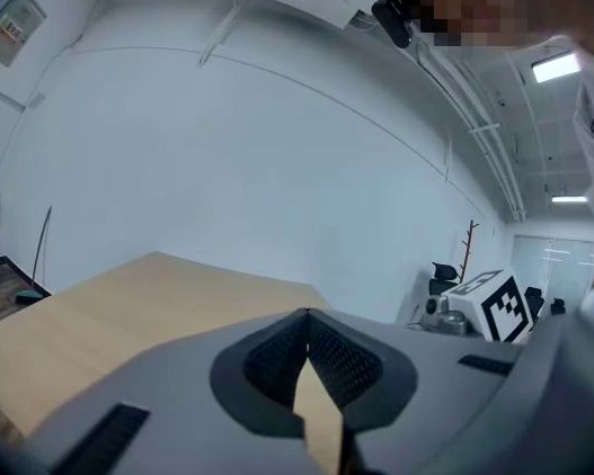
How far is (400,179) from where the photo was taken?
1.23m

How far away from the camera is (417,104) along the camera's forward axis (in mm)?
1237

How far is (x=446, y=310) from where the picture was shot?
0.14m

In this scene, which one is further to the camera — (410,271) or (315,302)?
(410,271)

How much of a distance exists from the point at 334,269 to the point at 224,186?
34.23 inches

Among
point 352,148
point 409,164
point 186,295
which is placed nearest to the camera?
point 186,295

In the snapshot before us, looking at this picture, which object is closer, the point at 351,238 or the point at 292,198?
the point at 292,198

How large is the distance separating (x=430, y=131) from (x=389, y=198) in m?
1.07

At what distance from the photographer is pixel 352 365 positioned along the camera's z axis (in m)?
0.07

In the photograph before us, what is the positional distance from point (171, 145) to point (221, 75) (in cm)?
56.2

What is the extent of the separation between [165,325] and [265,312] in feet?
1.12

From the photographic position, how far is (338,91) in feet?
3.28

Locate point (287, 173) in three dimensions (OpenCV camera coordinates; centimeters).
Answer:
(-5.6, -38.4, 98.2)

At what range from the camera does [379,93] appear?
1.10 meters

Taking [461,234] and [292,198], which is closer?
[292,198]

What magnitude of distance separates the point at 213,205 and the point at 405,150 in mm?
1574

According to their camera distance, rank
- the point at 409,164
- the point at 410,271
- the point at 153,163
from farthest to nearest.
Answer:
the point at 410,271
the point at 409,164
the point at 153,163

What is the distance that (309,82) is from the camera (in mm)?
933

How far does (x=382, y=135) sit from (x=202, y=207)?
1415 mm

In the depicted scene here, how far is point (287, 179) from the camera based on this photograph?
0.99 m

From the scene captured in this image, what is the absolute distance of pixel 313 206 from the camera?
105.0cm

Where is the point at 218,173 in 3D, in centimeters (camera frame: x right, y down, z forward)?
(-44.8, -35.4, 87.5)

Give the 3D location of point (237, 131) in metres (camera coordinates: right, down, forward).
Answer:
(-0.359, -0.622, 0.867)
